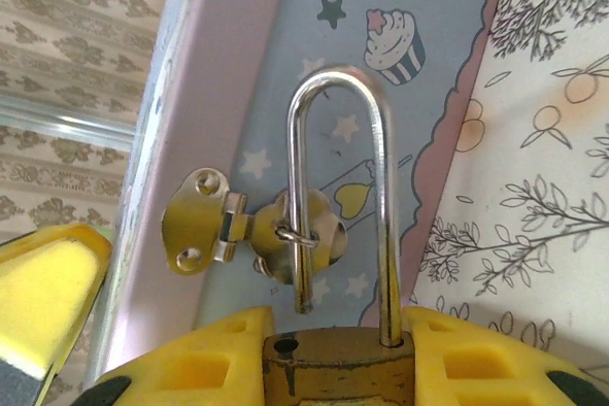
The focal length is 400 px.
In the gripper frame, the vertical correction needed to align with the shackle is 5.6 centimeters up.
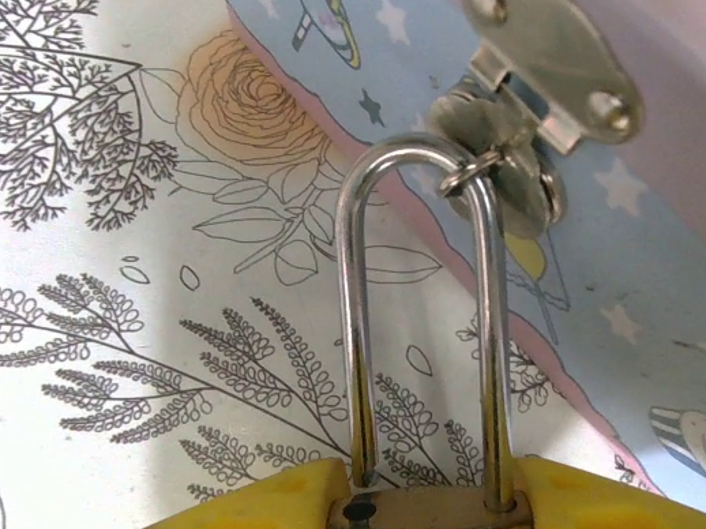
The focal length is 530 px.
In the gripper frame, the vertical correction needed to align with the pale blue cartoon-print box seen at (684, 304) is 4.4 centimeters up.
